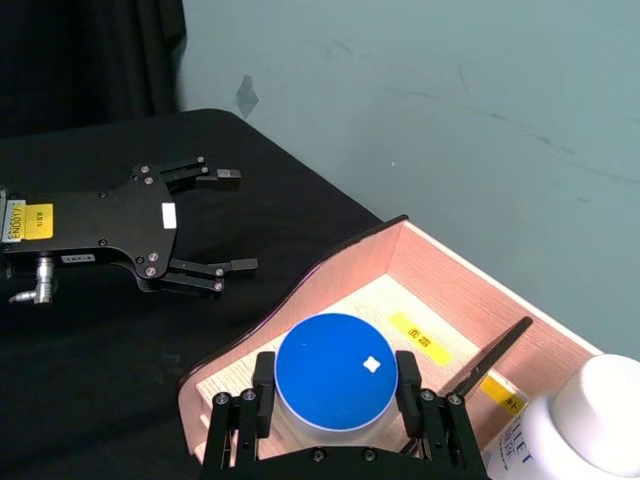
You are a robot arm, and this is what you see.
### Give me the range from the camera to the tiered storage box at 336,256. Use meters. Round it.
It's about 0.26 m away.

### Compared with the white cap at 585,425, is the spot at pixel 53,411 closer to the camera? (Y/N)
N

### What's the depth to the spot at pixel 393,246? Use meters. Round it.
I'd estimate 0.31 m.

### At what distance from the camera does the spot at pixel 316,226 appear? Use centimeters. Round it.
That's 51 cm.

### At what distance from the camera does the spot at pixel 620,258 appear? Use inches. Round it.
13 in.

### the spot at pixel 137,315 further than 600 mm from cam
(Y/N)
N

